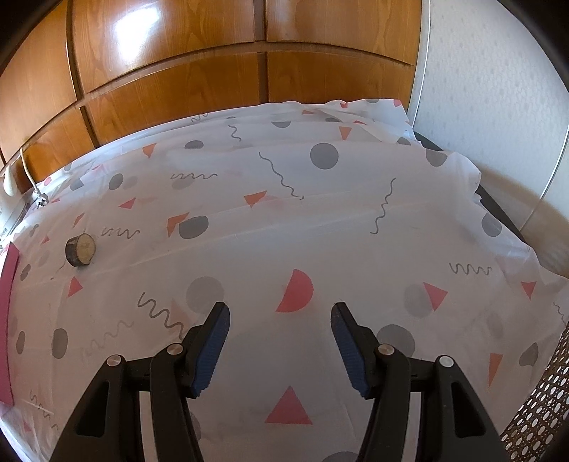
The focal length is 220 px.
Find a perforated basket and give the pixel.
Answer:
[536, 401]

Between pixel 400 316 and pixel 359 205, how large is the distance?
4.59 inches

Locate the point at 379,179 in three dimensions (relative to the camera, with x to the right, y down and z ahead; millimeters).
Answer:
(111, -75, 216)

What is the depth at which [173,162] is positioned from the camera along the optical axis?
0.273m

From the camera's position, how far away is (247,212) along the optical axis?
0.680ft

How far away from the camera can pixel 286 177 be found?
0.239m

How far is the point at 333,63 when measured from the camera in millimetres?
325

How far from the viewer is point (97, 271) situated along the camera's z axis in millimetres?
163

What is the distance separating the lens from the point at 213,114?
1.169 feet

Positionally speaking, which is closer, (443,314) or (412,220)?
(443,314)

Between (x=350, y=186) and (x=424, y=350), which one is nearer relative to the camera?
(x=424, y=350)

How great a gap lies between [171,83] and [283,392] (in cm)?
48.5

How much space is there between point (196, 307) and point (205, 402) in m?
0.069

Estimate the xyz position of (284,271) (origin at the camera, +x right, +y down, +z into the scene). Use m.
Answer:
(0.004, 0.018, 0.164)

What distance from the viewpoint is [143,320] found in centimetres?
13.8

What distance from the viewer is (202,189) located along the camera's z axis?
23.6cm

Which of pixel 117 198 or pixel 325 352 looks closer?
pixel 325 352

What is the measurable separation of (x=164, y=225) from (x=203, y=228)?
0.046 meters
